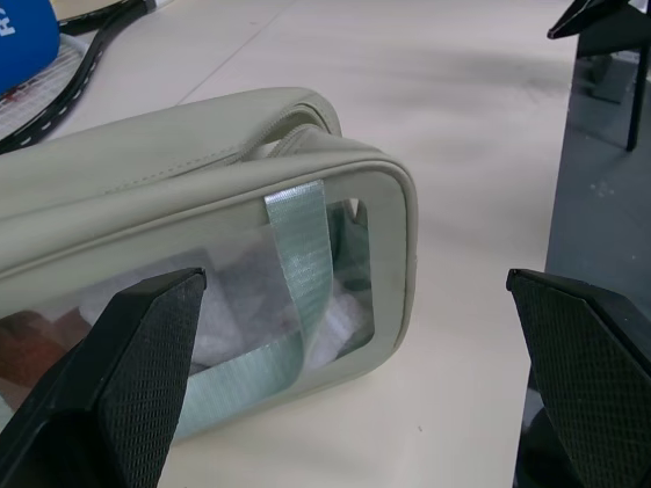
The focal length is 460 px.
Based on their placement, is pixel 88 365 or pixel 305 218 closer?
pixel 88 365

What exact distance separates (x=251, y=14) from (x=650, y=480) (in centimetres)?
68.4

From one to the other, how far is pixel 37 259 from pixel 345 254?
127mm

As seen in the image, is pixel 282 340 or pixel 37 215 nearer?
pixel 37 215

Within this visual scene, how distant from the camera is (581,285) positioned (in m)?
0.081

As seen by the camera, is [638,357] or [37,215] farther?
[37,215]

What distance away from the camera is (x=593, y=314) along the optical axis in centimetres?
7.4

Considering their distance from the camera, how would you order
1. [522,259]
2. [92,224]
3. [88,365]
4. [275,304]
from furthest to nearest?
[522,259], [275,304], [92,224], [88,365]

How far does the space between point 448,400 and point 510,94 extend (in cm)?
36.3

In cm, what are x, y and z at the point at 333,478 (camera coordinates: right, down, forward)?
(0.4, 12.5, 23.9)

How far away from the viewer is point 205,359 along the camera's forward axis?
21.4cm

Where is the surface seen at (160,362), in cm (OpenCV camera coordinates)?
(-2.8, 2.0, 7.5)

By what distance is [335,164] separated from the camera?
0.589 feet

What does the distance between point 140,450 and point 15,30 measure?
0.545m

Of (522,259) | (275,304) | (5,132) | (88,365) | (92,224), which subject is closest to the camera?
(88,365)

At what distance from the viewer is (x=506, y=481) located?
0.786 ft

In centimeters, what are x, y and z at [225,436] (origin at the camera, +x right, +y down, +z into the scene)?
(-5.6, 10.9, 25.3)

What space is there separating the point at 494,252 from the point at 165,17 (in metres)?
0.548

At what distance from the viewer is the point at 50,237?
0.491 feet

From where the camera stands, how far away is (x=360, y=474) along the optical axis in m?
0.241

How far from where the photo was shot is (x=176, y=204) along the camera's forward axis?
0.528 feet

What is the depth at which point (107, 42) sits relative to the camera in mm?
558

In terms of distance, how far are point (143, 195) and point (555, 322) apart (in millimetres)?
133
